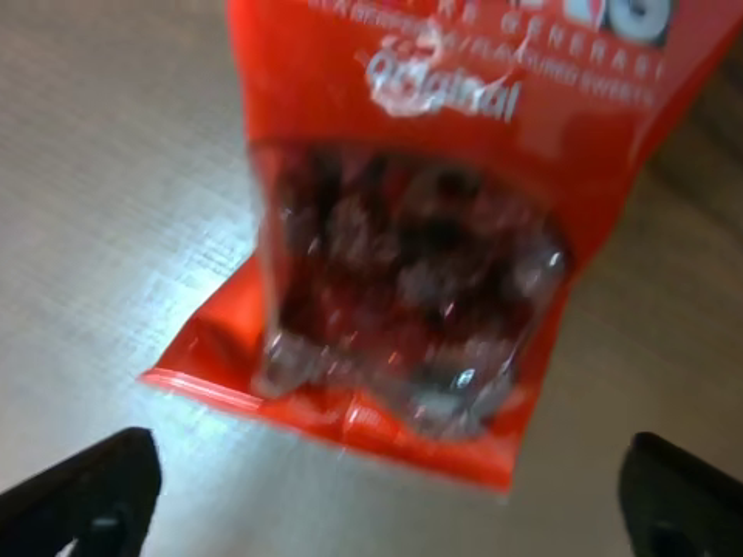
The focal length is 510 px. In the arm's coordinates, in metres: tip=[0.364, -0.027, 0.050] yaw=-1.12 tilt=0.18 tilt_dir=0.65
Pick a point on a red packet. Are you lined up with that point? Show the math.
Red packet: pixel (356, 333)
Spot straight below the gripper: (390, 335)
Gap right in the image: about -0.007 m
Gap up in the image: about 0.016 m
Image right, in the arm's axes = (cos(yaw), sin(yaw)) = (cos(-1.12), sin(-1.12)) = (0.436, -0.900)
Image up, in the arm's axes = (-sin(yaw), cos(yaw)) = (0.900, 0.436)
Move = gap right * image right + gap up * image up = -0.007 * (0.436, -0.900) + 0.016 * (0.900, 0.436) = (0.011, 0.013) m
New position = tip + move = (0.364, -0.027) + (0.011, 0.013) = (0.375, -0.014) m
Distance to move = sqrt(0.011^2 + 0.013^2) = 0.017 m
Lined up (within 0.02 m)? 0.017 < 0.02, so yes
